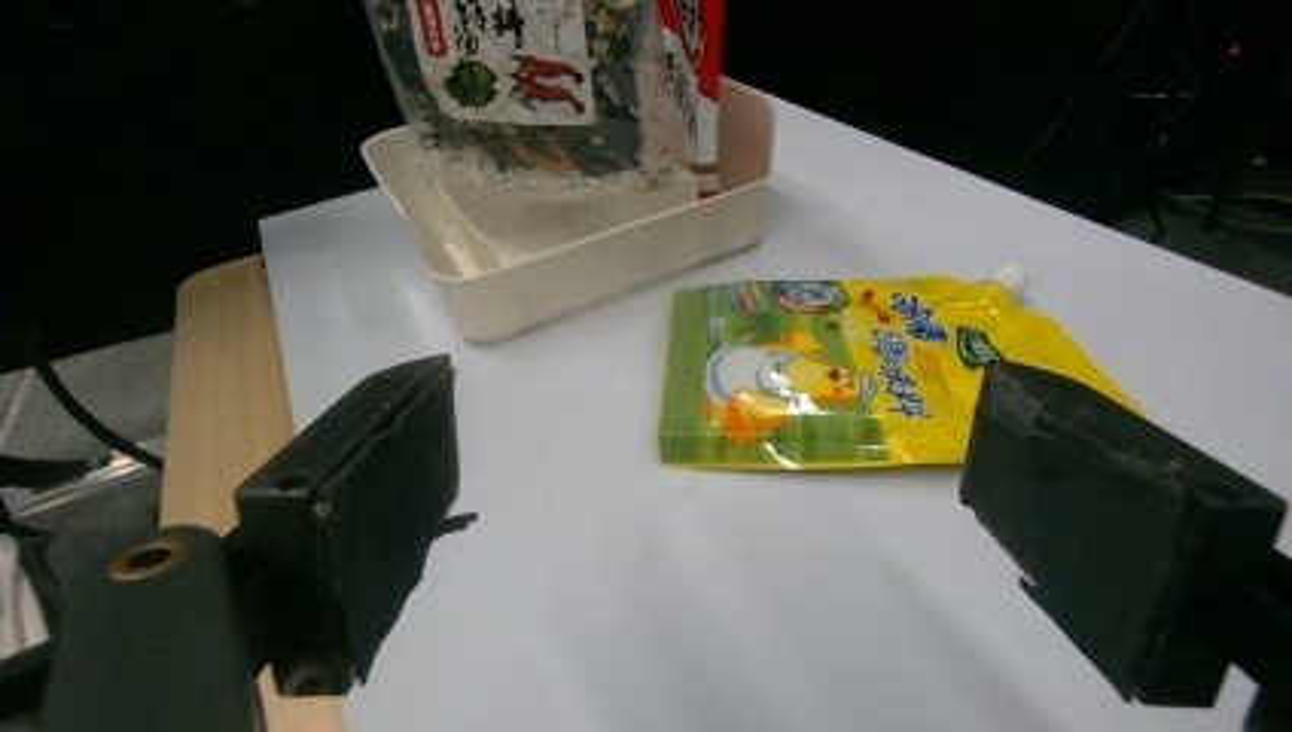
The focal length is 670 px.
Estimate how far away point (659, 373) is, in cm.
35.5
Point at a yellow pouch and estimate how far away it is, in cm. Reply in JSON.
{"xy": [854, 373], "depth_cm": 31.0}
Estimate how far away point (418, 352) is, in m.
0.389
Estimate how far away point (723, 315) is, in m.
0.356
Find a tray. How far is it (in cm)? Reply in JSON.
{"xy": [610, 257], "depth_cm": 38.6}
